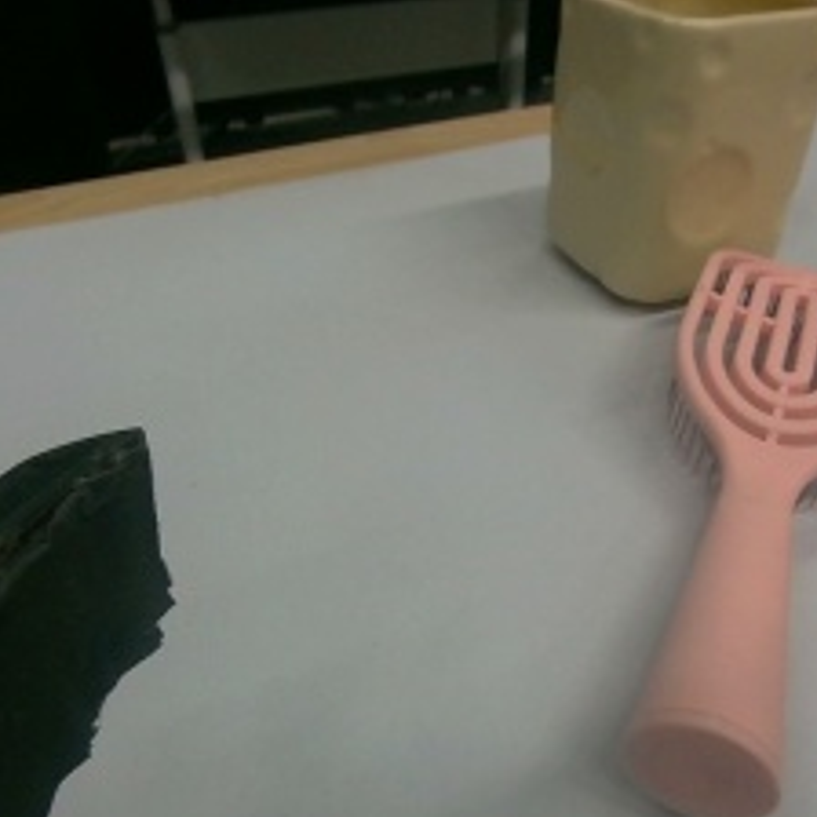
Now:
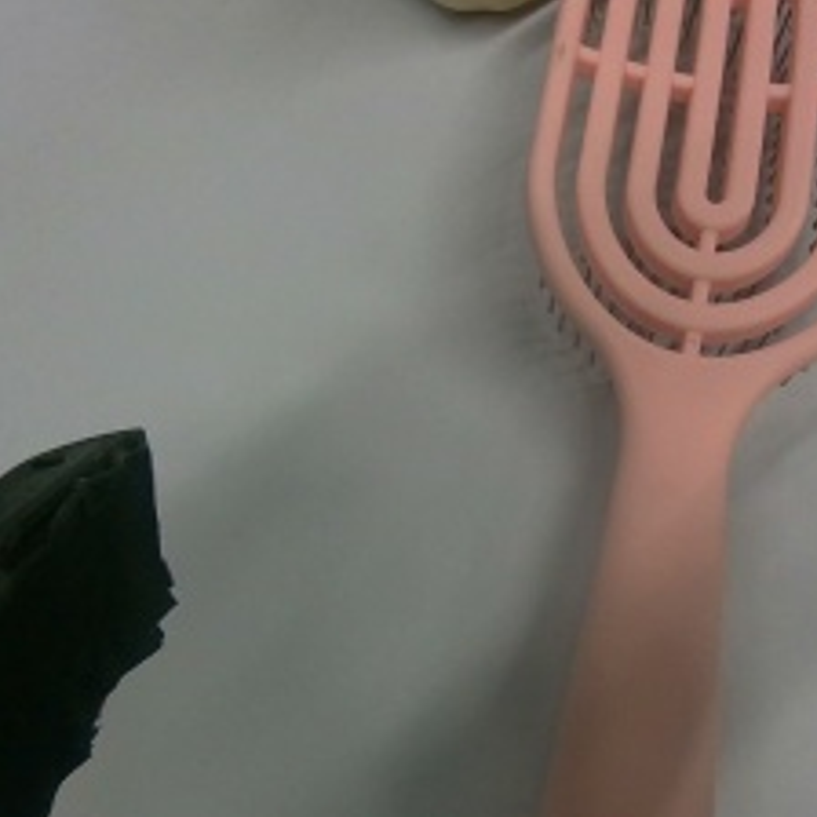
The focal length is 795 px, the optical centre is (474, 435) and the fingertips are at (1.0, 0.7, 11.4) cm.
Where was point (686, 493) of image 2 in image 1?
[766, 503]
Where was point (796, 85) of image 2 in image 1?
out of view
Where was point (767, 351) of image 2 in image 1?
out of view
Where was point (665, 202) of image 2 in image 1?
[758, 369]
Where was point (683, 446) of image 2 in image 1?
[765, 484]
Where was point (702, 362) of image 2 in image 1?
[778, 448]
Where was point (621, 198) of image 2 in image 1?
[730, 367]
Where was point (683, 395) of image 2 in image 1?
[765, 462]
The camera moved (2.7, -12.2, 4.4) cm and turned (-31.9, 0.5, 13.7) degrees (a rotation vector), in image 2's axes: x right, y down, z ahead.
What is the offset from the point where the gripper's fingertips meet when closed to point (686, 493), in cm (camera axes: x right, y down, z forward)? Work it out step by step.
In image 1: (766, 503)
Lens distortion: small
Corrected for the turn = (766, 503) rotated by (31.9, -0.5, -13.7) degrees = (750, -52)
Parallax in y = -52 - 493 = -545 px
Pixels from centre = -52 - 435 = -487 px
Depth = (focal length × move down - pixels from centre × move ahead) / parallax = (795 × (-12.2) - (-487) × 4.4) / (-545) = (-9699 - (-2142.8)) / (-545) = -7556.2 / (-545) = 13.9 cm
Right of the camera = (x - centre x) × depth / focal length = (686 - 474) × 13.9 / 795 = 3.7 cm
Down from the camera = (y - centre y) × depth / focal length = (493 - 435) × 13.9 / 795 = 1.0 cm
From the fingertips = (right, down, depth) - fingertips = (3.7, 1.0, 13.9) - (1.0, 0.7, 11.4) = (2.7, 0.3, 2.5) cm
Is that point where the fingertips would close? no
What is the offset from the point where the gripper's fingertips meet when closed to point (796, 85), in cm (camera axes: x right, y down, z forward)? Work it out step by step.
In image 1: out of view, so can't triangulate
Estimated depth ≈ 14.9 cm
Right of the camera = (x - centre x) × depth / focal length = (796 - 474) × 14.9 / 795 = 6.0 cm
Down from the camera = (y - centre y) × depth / focal length = (85 - 435) × 14.9 / 795 = -6.6 cm
From the fingertips = (right, down, depth) - fingertips = (6.0, -6.6, 14.9) - (1.0, 0.7, 11.4) = (5.0, -7.3, 3.5) cm
Is that point where the fingertips would close? no
